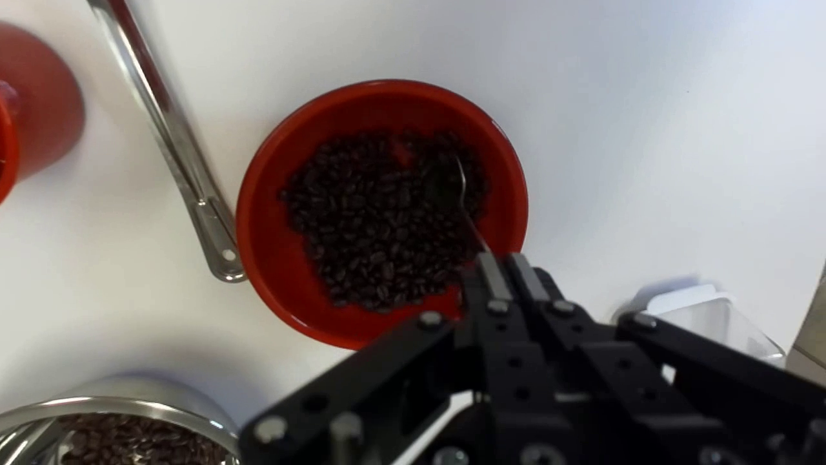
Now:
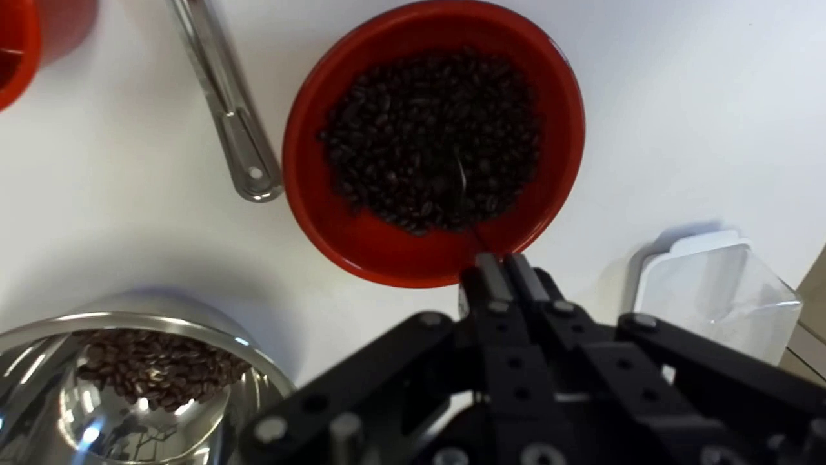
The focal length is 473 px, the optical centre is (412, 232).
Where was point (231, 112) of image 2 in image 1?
[203, 201]
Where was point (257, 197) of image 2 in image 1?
[230, 277]
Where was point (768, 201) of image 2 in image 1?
[742, 253]
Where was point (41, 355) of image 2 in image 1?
[24, 441]
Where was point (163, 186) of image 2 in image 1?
[143, 273]
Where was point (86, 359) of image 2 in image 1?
[71, 446]
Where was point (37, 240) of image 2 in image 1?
[26, 330]
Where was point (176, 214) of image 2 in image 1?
[156, 299]
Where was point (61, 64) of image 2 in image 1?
[50, 170]
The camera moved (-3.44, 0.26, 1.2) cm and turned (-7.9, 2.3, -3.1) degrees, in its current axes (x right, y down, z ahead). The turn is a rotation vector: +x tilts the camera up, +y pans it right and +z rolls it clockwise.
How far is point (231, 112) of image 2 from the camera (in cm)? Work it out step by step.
In image 1: (203, 201)
Lens distortion: small
Without the rotation = (203, 201) rotated by (7.9, -2.3, 3.1) degrees = (179, 121)
Shift in x = 179 - 231 = -52 px
Pixels from centre = 179 - 412 = -233 px
Depth = (focal length * move right - pixels from centre * move ahead) / shift = (473 * (-3.44) - (-233) * 1.2) / (-52) = (-1627.12 - (-279.6)) / (-52) = -1347.52 / (-52) = 25.9 cm
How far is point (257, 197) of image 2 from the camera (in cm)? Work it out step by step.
In image 1: (230, 277)
Lens distortion: small
Without the rotation = (230, 277) rotated by (7.9, -2.3, 3.1) degrees = (208, 201)
Shift in x = 208 - 257 = -49 px
Pixels from centre = 208 - 412 = -204 px
Depth = (focal length * move right - pixels from centre * move ahead) / shift = (473 * (-3.44) - (-204) * 1.2) / (-49) = (-1627.12 - (-244.8)) / (-49) = -1382.32 / (-49) = 28.2 cm
